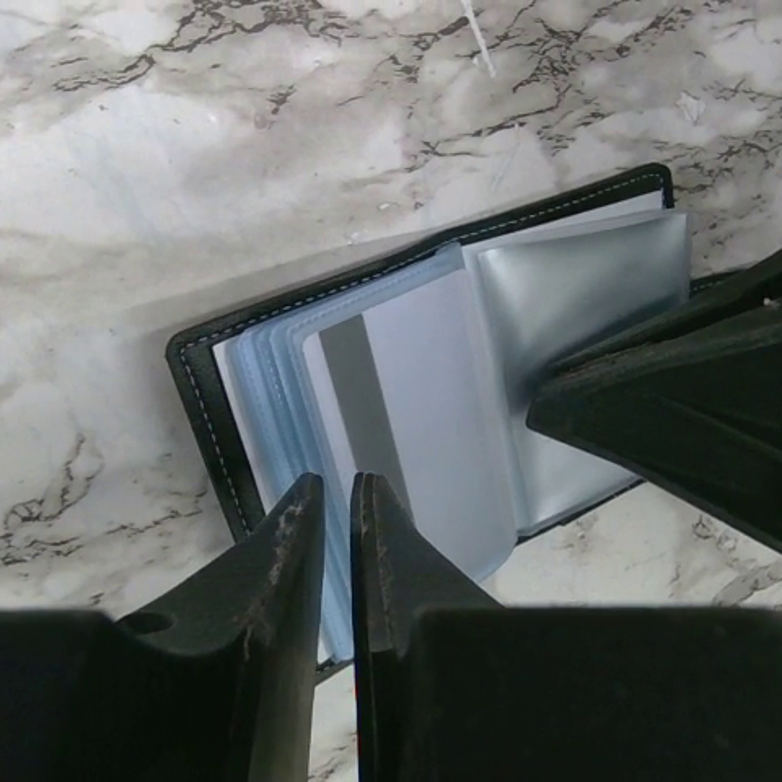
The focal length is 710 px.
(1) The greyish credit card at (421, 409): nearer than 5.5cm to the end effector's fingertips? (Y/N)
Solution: Y
